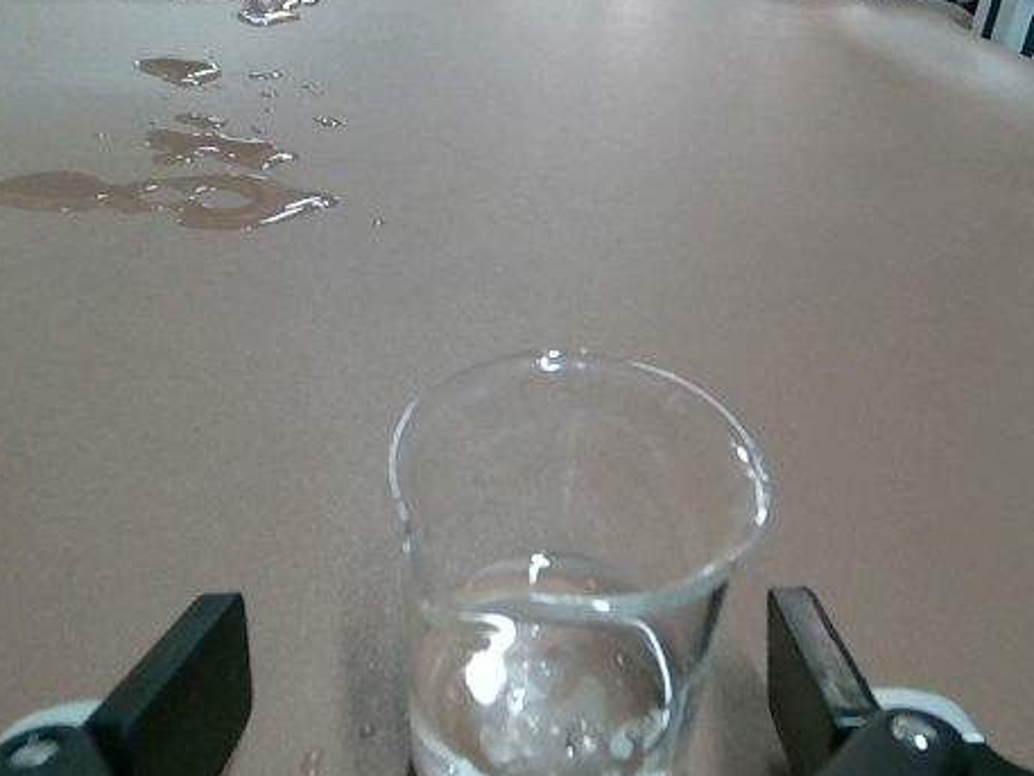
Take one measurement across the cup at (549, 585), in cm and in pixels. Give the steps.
Real span ≈ 6.3 cm
Edges: (412, 585), (725, 585)
Apparent span = 725 - 412 = 313 px
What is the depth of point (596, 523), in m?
0.196
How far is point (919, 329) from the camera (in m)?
0.281
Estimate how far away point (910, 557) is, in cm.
19.4
